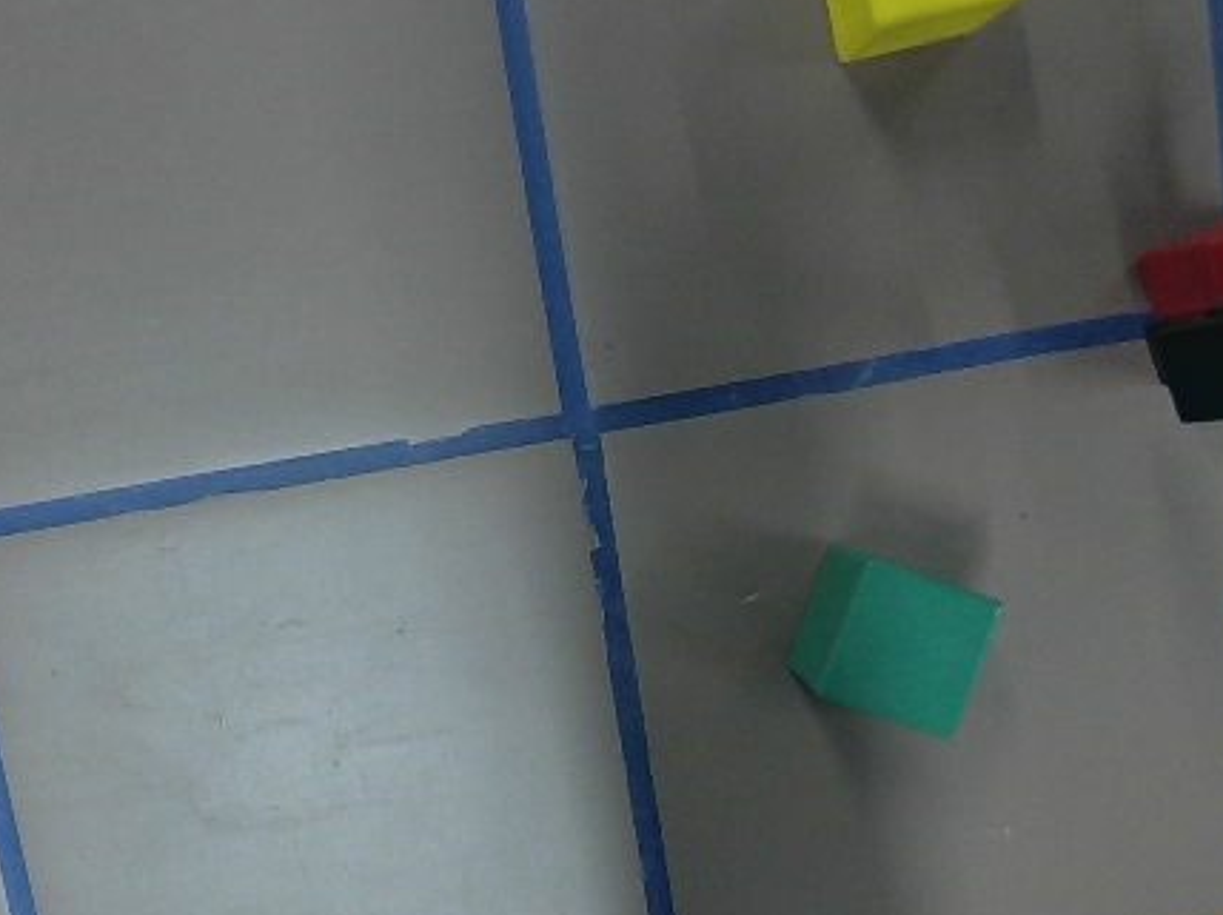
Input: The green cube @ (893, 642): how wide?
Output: 6.1 cm.
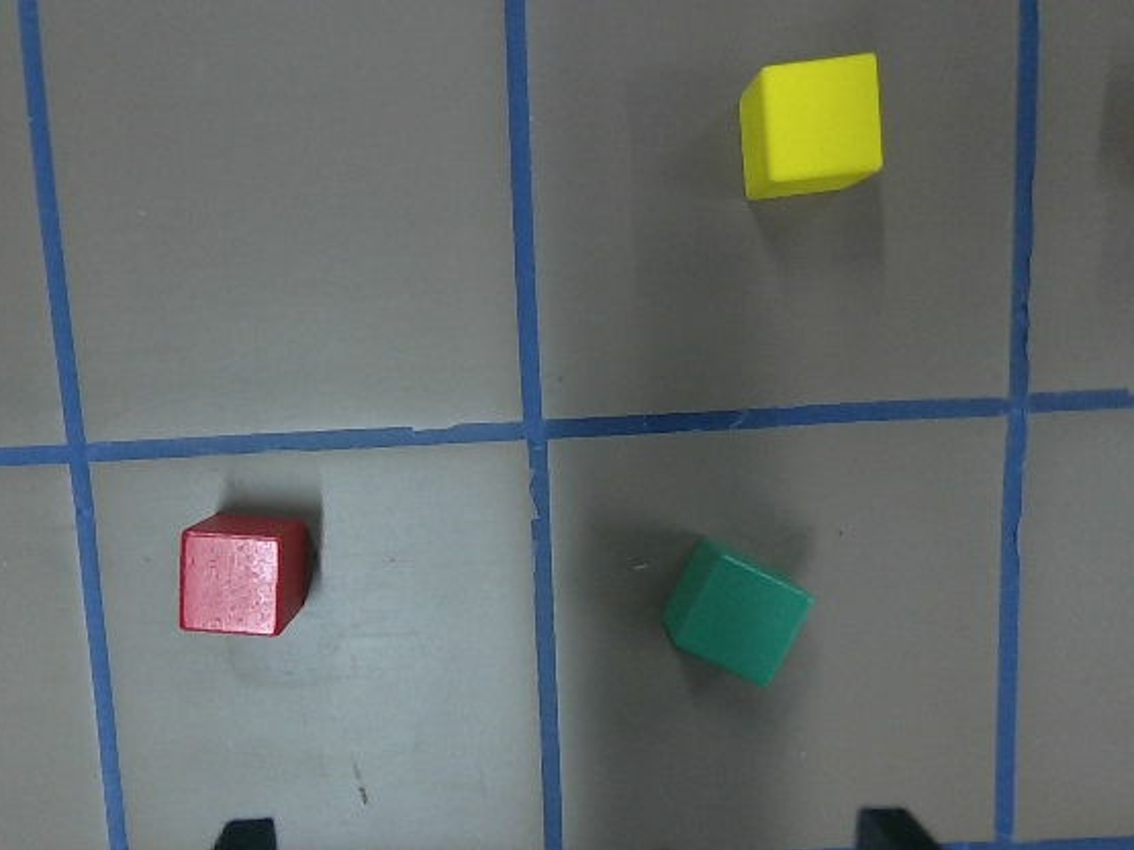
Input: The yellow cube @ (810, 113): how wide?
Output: 5.9 cm.
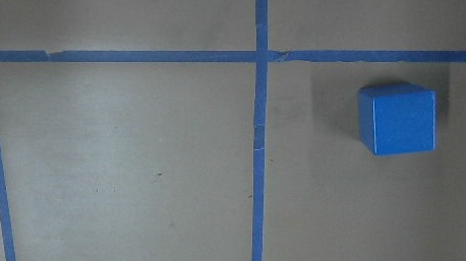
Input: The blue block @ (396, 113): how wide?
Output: 6.1 cm.
